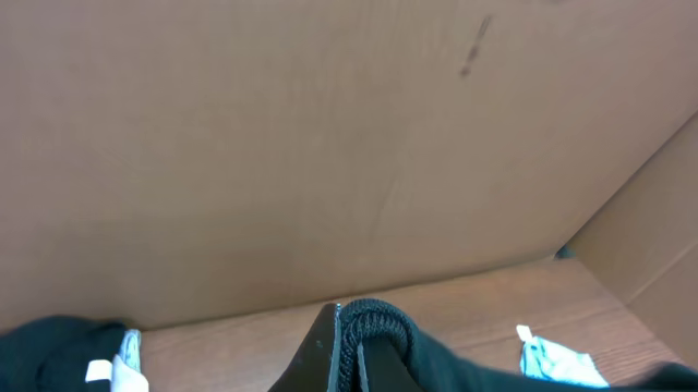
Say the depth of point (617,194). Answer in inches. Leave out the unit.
34.8
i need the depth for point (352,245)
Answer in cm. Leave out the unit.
66.1
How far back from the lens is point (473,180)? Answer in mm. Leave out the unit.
636
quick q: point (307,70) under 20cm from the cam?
no
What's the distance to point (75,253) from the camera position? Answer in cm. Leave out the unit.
47.9
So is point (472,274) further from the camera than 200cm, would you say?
no
